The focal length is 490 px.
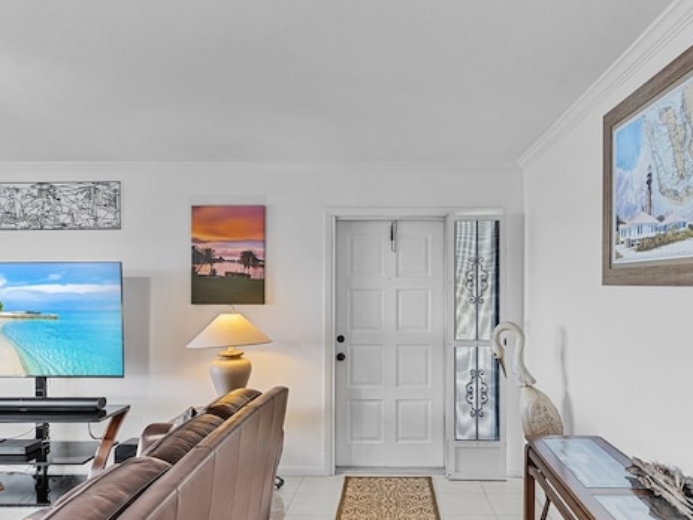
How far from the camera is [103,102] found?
8.98 feet

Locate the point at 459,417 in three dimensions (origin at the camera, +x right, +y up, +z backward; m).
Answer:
(0.87, -1.21, -3.64)

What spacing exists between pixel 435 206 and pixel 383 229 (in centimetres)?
46

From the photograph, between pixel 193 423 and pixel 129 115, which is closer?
pixel 193 423

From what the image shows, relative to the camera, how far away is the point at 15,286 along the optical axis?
374 cm

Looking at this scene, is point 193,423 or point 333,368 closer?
point 193,423

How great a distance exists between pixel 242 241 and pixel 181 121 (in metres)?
1.11

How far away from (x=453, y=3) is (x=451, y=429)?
2927 mm

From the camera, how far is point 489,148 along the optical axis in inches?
132

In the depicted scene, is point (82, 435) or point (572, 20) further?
point (82, 435)

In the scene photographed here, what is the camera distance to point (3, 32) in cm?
200

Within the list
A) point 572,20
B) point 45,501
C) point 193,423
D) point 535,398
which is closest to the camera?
point 572,20

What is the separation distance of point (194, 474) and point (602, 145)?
2.21 meters

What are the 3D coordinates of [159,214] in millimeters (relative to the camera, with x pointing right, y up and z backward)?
(-1425, 342, -3986)

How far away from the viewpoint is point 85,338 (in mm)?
3694

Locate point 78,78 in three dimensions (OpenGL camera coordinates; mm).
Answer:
(-1204, 819, -2420)

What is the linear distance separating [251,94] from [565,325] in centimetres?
213

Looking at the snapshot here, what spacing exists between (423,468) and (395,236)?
187 cm

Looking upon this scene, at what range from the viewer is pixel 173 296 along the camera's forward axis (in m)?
3.95

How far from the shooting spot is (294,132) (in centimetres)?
312

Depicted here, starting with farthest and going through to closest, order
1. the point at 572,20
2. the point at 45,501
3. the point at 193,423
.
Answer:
the point at 45,501
the point at 193,423
the point at 572,20

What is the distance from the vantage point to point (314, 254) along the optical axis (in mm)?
3853

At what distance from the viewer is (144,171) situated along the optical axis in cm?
400
